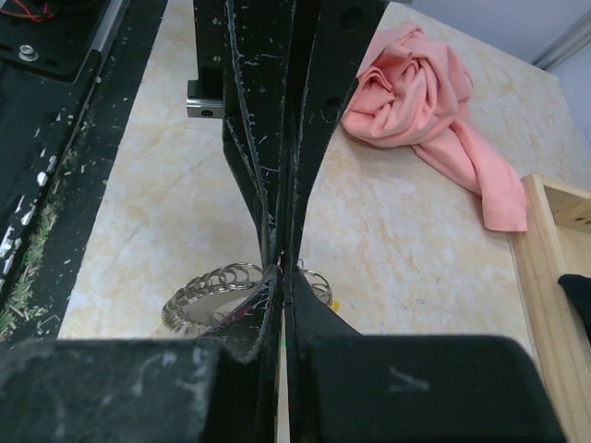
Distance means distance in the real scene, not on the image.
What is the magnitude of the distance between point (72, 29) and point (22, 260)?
216 mm

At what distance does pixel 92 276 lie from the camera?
0.268 meters

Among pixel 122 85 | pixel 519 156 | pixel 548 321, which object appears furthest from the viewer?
pixel 519 156

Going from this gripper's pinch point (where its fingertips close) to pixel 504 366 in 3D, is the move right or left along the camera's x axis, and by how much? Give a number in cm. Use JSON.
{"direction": "right", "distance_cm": 2.3}

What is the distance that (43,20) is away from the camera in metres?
0.320

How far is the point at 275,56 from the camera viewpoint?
12.0cm

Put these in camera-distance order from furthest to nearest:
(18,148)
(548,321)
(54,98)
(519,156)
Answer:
(519,156) > (548,321) > (54,98) > (18,148)

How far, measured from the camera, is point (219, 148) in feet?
1.158

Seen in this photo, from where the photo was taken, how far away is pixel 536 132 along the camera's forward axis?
0.592 m

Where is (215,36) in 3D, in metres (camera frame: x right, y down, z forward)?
(-0.030, -0.070, 0.133)

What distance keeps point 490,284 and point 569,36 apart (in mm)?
577

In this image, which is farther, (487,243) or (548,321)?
(487,243)

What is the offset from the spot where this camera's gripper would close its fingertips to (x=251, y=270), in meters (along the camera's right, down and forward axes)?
(-0.019, 0.004, 0.038)

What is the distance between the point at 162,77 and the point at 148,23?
83mm

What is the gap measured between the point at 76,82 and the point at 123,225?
14.5cm

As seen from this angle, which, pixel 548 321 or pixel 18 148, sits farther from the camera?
pixel 548 321

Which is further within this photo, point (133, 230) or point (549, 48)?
point (549, 48)

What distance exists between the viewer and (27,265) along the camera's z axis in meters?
0.268

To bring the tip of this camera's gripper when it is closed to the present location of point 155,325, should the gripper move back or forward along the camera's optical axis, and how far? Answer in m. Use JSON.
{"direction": "forward", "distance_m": 0.122}

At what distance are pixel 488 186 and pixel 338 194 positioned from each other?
0.194 meters

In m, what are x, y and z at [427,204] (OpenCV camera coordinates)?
(0.156, -0.024, 0.428)

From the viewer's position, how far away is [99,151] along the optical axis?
1.062 ft

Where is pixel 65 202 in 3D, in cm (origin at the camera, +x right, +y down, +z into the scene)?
(-19.0, -1.8, 29.6)

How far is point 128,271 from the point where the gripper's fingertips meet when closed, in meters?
0.181

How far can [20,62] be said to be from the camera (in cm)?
30.0

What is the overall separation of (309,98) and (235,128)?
50 mm

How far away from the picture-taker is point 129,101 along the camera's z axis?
1.160 ft
